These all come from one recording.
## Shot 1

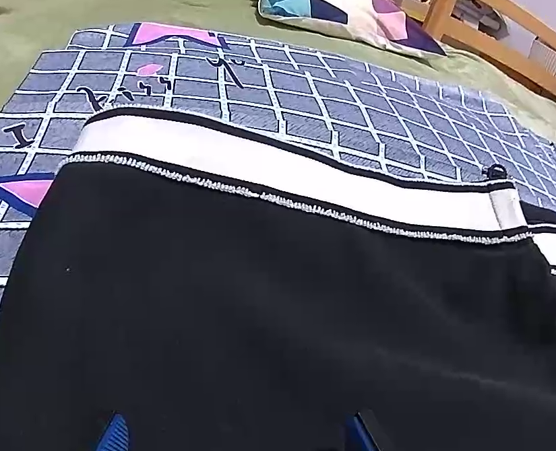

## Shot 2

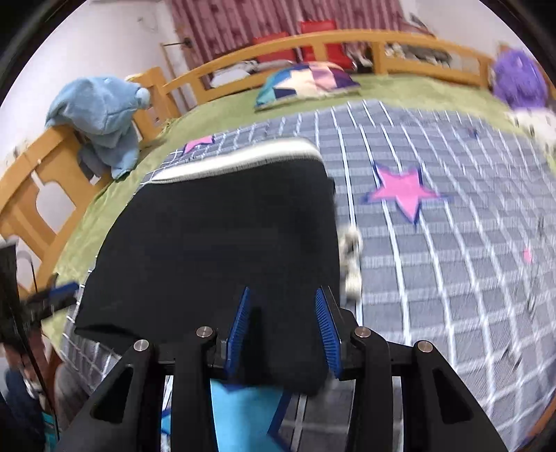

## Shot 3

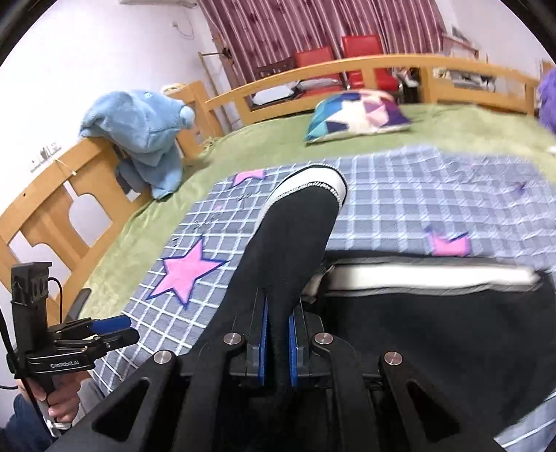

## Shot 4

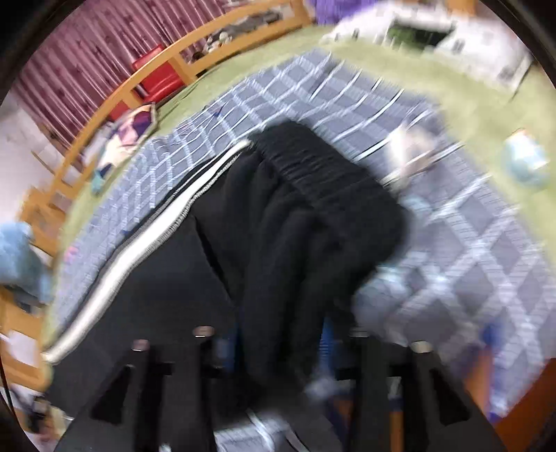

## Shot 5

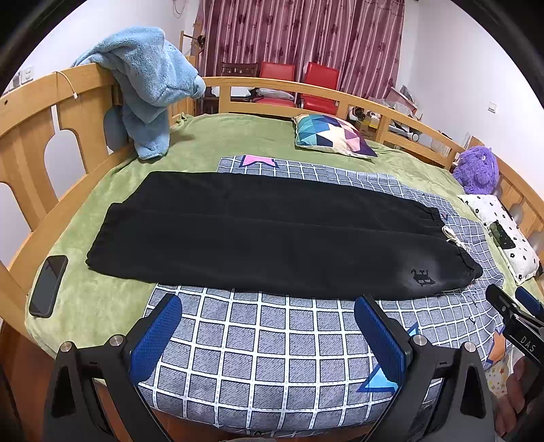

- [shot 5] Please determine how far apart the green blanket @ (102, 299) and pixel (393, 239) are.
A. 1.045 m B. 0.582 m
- B.
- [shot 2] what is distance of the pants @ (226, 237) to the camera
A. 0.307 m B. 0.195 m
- B.
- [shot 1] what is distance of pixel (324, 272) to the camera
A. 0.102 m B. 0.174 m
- B.
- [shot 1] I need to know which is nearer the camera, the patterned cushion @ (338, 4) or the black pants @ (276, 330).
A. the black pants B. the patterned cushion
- A.
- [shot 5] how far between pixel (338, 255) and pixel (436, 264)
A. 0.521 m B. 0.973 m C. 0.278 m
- C.
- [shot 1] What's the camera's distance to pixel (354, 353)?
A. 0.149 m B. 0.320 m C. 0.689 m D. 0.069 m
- A.
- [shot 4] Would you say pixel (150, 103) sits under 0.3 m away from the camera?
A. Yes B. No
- B.
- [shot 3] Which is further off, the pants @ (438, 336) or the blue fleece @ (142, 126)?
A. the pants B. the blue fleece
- B.
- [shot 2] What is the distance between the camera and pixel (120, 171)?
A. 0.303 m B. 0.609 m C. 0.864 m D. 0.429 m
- B.
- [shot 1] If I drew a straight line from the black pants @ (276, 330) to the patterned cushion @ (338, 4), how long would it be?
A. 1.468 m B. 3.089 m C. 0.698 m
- C.
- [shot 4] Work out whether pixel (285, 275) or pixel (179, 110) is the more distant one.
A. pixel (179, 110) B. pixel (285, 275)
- A.
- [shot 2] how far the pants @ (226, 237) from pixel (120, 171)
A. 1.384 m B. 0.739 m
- B.
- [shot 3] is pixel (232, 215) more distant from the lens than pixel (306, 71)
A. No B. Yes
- A.
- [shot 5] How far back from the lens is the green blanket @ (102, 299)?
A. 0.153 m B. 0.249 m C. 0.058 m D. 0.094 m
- B.
